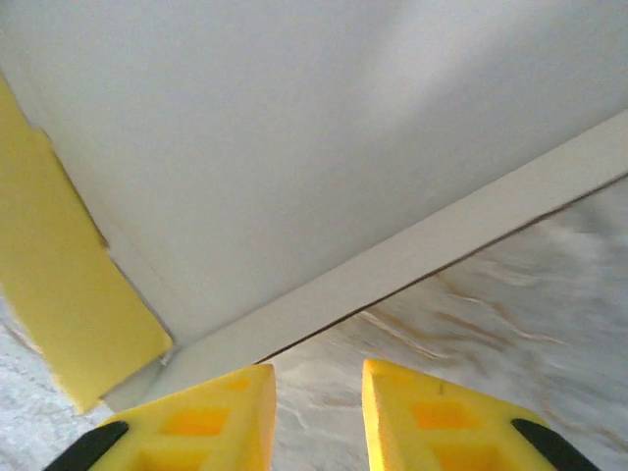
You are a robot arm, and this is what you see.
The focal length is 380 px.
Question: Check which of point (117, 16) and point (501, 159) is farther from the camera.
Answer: point (117, 16)

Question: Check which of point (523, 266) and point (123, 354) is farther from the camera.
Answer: point (123, 354)

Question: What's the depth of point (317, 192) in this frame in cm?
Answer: 11.2

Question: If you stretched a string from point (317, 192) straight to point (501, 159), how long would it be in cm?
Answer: 5.0

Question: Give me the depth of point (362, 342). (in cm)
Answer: 11.6

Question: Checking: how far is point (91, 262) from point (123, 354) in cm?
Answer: 3.2

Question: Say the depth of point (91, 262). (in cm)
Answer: 12.7

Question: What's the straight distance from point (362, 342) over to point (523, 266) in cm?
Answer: 5.0

